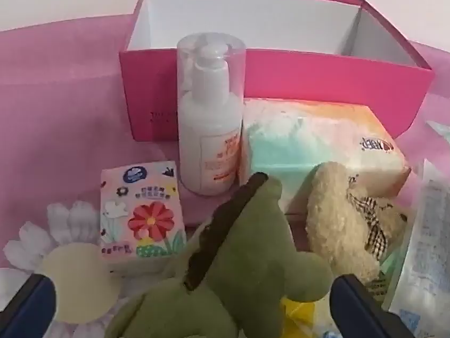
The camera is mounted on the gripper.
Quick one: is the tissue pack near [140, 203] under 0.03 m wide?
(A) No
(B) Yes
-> (A) No
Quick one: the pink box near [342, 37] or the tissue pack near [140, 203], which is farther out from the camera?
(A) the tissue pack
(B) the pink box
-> (B) the pink box
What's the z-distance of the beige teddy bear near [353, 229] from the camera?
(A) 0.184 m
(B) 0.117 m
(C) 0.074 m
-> (A) 0.184 m
